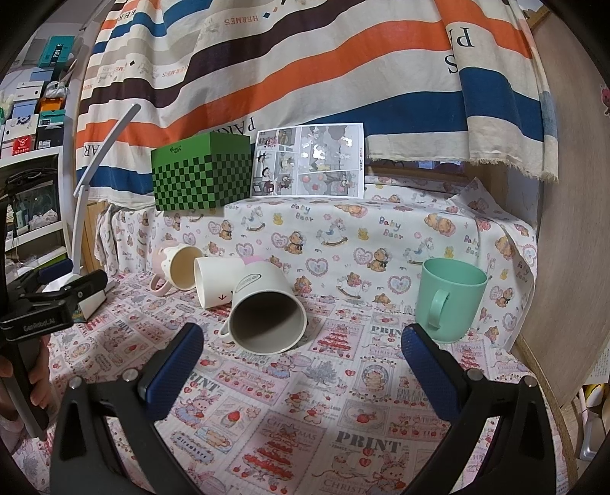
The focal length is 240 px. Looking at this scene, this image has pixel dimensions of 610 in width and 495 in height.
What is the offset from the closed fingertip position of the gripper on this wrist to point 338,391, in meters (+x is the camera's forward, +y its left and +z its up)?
(0.067, -0.033, -0.092)

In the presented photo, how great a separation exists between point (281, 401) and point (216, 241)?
0.316 metres

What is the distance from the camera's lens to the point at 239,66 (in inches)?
14.39

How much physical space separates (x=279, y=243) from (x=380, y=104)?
0.298m

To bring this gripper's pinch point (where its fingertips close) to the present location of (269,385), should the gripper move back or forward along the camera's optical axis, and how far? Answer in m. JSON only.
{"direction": "forward", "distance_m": 0.076}

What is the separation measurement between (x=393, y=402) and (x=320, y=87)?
51.7 cm

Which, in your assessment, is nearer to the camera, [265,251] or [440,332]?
[440,332]

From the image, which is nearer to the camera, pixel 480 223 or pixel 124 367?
pixel 124 367

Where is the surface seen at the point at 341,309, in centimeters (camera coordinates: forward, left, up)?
(34.2, -5.6, -7.8)

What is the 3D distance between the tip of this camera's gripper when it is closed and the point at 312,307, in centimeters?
22.3

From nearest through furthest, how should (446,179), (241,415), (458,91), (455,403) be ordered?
(455,403) → (241,415) → (458,91) → (446,179)

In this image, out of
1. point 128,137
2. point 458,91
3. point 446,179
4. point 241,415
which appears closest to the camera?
point 241,415

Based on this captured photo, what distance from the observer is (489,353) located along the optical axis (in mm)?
208

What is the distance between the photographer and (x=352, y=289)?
363mm

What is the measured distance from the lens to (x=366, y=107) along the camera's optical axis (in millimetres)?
360

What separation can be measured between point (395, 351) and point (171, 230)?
475 mm

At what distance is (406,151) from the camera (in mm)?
321

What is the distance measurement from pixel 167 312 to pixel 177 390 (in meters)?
0.300

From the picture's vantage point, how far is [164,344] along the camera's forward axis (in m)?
0.249

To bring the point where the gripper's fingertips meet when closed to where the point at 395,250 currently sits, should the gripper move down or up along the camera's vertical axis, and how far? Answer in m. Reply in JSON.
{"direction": "up", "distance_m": 0.046}

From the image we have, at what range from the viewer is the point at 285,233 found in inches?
14.42

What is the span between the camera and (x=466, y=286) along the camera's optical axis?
0.207 meters

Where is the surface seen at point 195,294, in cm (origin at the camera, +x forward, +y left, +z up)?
(38.2, 19.2, -6.6)

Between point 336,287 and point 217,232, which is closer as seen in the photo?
point 336,287

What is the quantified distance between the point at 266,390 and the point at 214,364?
0.070m

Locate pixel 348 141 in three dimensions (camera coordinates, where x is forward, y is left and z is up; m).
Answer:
(0.407, -0.086, 0.223)

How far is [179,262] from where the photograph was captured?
0.370 meters
